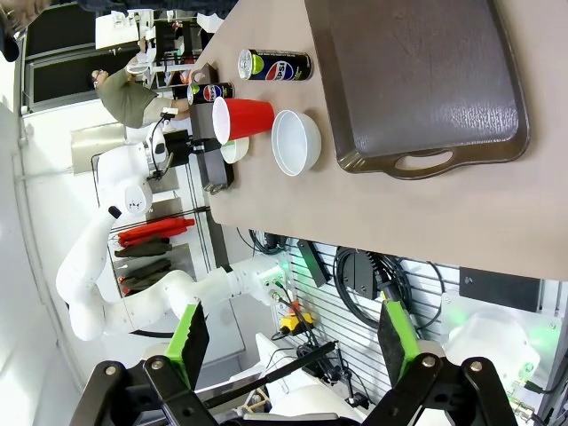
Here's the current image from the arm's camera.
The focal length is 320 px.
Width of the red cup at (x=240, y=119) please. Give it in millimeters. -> About 79 millimeters, judging by the image.
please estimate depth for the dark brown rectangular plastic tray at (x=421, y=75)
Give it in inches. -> It's roughly 12.9 inches from the lens.
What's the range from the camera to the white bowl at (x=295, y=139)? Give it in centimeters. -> I'd say 58.7 centimeters.
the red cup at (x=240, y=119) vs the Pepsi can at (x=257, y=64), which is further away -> The red cup is further.
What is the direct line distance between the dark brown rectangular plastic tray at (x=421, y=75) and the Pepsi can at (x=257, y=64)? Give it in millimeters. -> They're about 242 millimeters apart.
